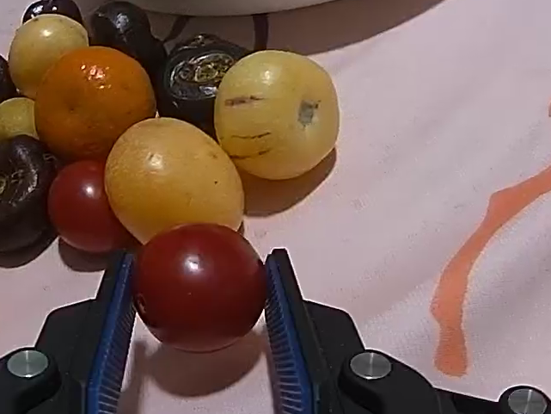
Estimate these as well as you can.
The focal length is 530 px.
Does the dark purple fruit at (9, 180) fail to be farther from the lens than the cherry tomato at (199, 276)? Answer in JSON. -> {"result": "no"}
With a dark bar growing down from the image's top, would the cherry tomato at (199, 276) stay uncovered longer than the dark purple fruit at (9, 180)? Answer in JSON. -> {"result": "yes"}
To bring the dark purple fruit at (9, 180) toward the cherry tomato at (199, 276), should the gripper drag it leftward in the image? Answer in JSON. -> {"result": "no"}
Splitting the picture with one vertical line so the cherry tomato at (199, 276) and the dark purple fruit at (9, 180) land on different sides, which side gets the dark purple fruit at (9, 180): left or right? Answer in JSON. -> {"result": "left"}
